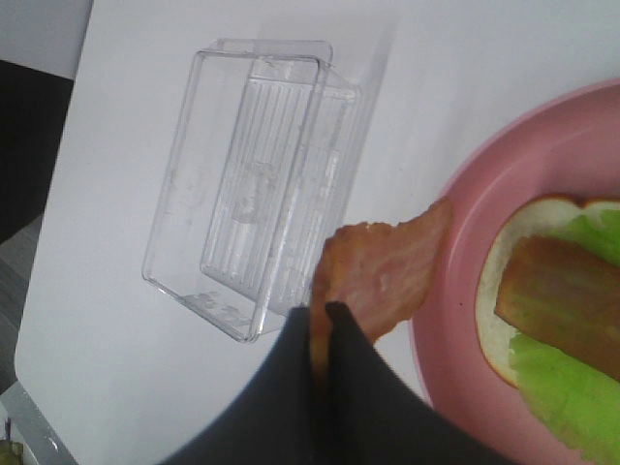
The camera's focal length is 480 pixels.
Prompt: Camera distance of pixel (x=323, y=420) in centimeters?
Response: approx. 10.2cm

Prompt: Camera distance of pixel (x=5, y=327) in centimeters?
Response: approx. 229.1cm

Prompt: Camera distance of pixel (x=119, y=320) in centimeters?
Response: approx. 49.4cm

Prompt: Camera distance of pixel (x=598, y=52) in centimeters?
Response: approx. 24.2cm

Prompt: Camera distance of pixel (x=201, y=334) in centimeters?
Response: approx. 41.1cm

Prompt: Camera distance of pixel (x=479, y=201) in centimeters?
Response: approx. 25.5cm

Prompt: Please give distance of pixel (x=323, y=420) from pixel (x=5, y=327). (in centimeters)
Response: approx. 265.9cm

